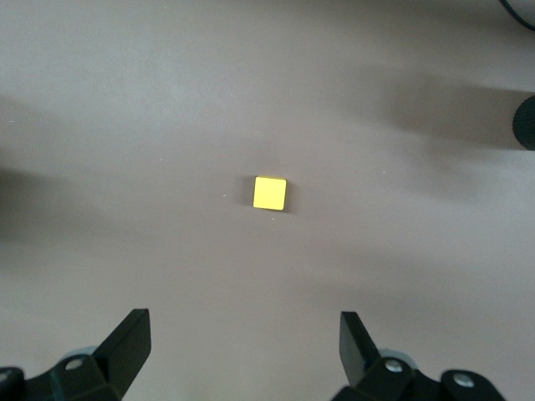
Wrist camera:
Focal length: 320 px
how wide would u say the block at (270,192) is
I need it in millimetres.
52 mm
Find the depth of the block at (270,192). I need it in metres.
0.533 m
